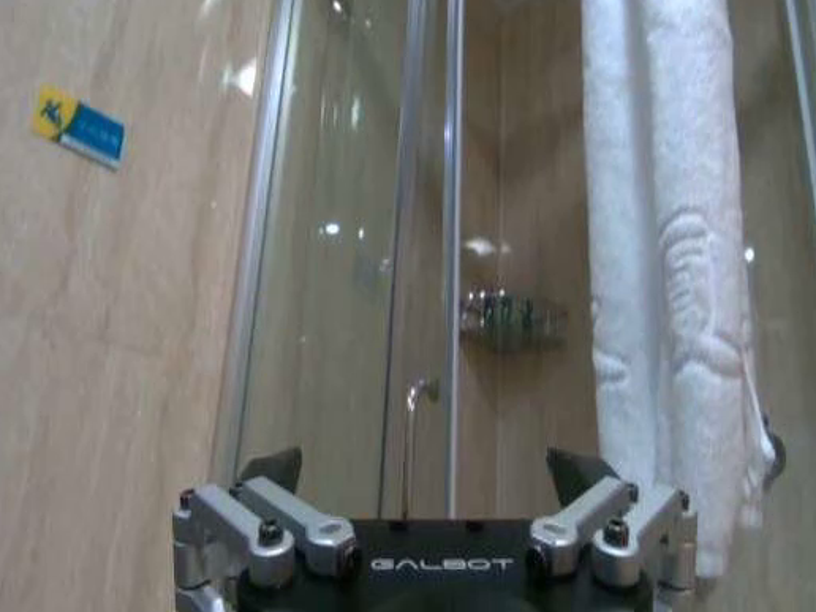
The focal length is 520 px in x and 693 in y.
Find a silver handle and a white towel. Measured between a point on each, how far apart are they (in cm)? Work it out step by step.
Silver handle: at (427, 388), depth ≈ 61.7 cm
White towel: at (680, 423), depth ≈ 40.7 cm
Gap in the image plane ≈ 18.9 cm
Depth gap = 61.7 - 40.7 = 21.0 cm
Total distance = √(gap in the image plane² + depth gap²) = √(18.9² + 21.0²) = 28.3 cm
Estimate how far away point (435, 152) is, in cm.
68.9
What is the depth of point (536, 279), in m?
1.43
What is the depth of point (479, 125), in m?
1.60
